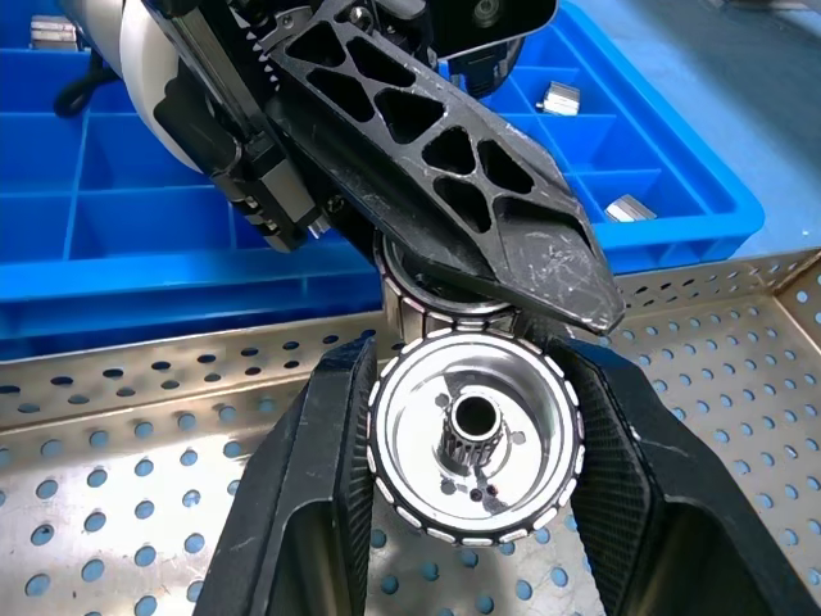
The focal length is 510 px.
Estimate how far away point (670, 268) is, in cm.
22.7
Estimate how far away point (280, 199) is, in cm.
10.2
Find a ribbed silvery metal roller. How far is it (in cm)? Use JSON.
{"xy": [477, 449], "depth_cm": 7.4}
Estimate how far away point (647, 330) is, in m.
0.246
